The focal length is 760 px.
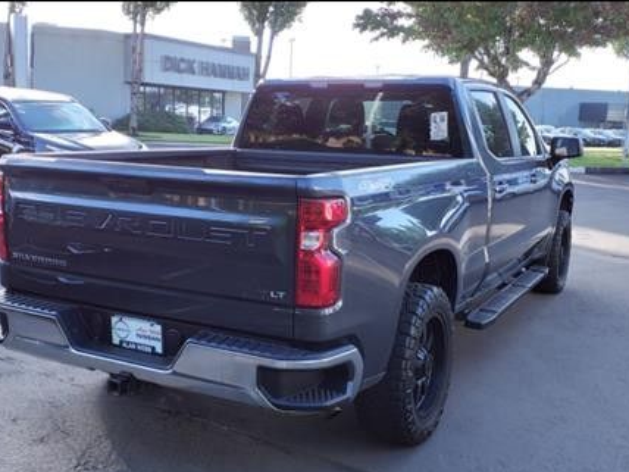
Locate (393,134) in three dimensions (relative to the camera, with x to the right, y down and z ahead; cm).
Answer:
(53, -68, 523)

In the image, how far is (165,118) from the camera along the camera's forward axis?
136 ft

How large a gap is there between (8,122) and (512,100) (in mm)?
8406

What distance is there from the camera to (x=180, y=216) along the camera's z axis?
328 centimetres

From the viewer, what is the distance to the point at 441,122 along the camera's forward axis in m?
5.10

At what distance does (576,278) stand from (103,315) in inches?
246

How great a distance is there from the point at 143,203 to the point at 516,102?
4141 millimetres

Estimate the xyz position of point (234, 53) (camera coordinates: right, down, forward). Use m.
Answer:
(-5.04, -11.41, 48.19)

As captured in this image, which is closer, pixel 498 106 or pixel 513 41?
pixel 498 106

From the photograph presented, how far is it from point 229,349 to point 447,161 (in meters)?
2.01

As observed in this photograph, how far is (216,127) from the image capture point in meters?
42.8

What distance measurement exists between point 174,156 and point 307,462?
2.45 m

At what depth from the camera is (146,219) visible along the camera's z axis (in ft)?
11.0

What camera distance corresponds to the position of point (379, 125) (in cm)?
526

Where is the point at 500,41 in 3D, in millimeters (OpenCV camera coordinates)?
(5580, -5831, 23629)

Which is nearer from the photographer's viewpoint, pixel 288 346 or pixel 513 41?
pixel 288 346

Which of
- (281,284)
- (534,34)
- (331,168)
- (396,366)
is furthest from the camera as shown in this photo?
(534,34)

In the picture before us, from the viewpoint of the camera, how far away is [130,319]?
353cm

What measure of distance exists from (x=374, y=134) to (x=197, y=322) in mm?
2398

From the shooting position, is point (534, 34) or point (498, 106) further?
point (534, 34)

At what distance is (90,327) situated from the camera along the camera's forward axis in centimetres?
367

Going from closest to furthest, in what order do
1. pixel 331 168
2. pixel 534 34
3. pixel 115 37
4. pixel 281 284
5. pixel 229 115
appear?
pixel 281 284
pixel 331 168
pixel 534 34
pixel 115 37
pixel 229 115

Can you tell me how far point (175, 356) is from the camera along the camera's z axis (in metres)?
3.31
